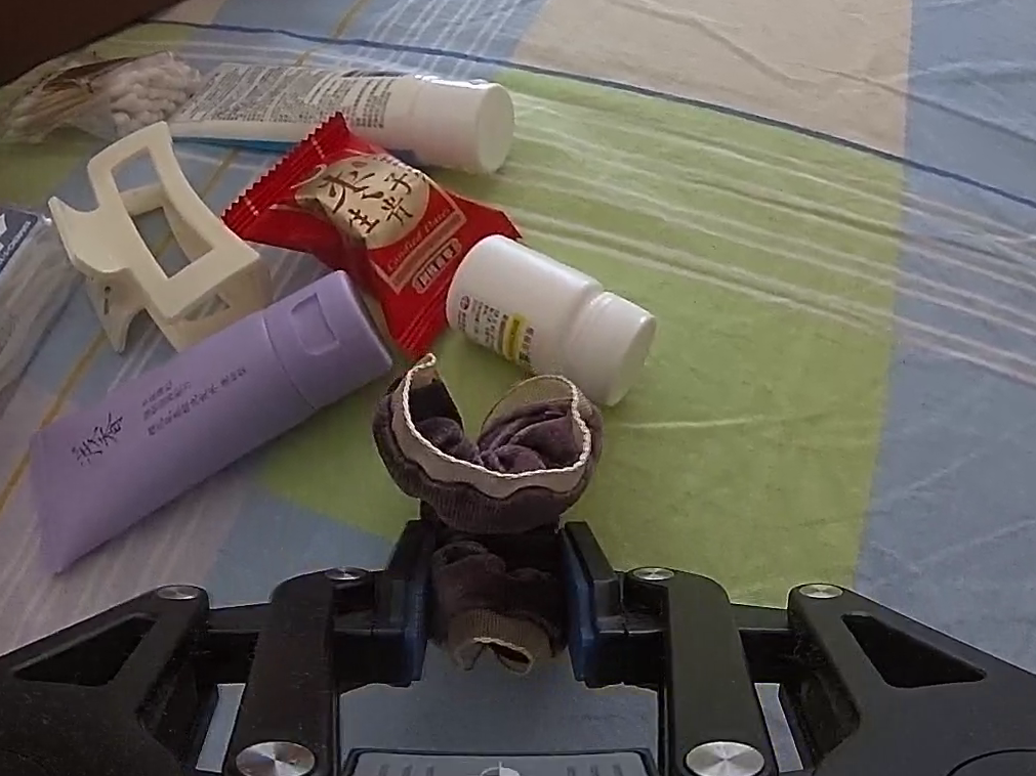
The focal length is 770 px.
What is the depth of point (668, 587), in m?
0.093
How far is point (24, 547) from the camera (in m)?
0.193
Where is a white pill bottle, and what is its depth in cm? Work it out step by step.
Pixel: (521, 302)
Edges: (456, 273), (643, 363)
Size in the image = √((643 - 456)² + (363 - 273)²) = 208 px
True size ≈ 5.2 cm
Distance from the camera = focal length · true size / size in the image = 770 · 5.2 / 208 = 19.2 cm
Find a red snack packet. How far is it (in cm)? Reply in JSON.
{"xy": [338, 196], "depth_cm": 20.4}
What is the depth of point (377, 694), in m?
0.167
